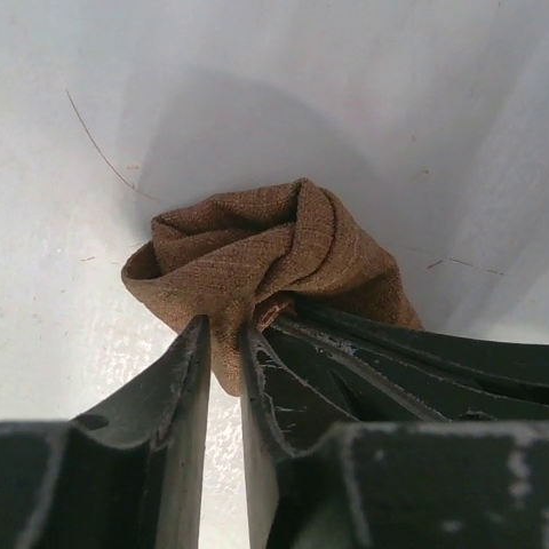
**Along the approach axis only, how far from the fingertips to the cloth at (269, 245)? I need it in m. Digits only.**
0.016

**My fingers vs the cloth at (269, 245): how far apart, left to right? I need it in m. Digits only. Use signs: + is right.**
+0.014

